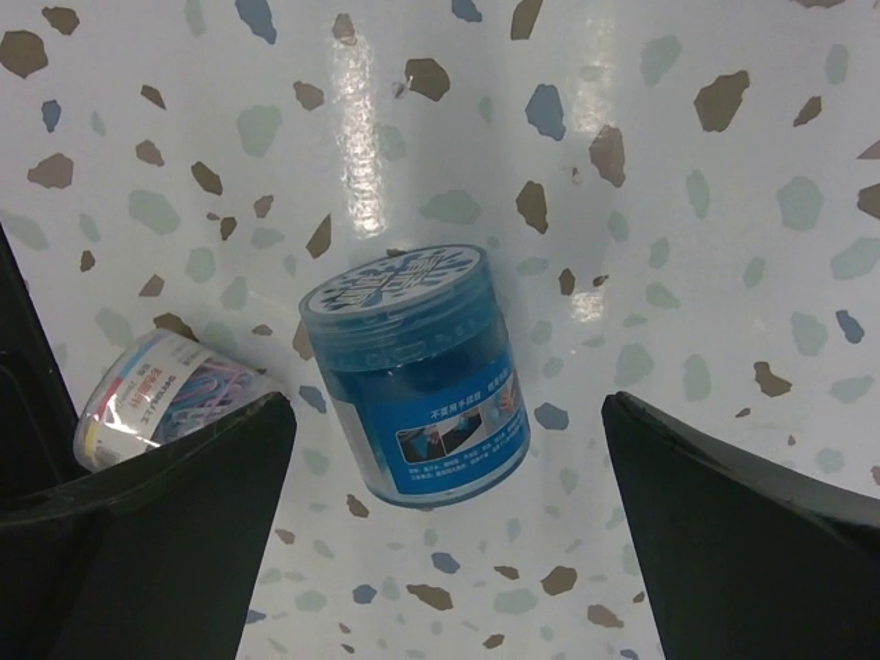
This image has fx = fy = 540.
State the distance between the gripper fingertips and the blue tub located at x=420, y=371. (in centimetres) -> 1.3 centimetres
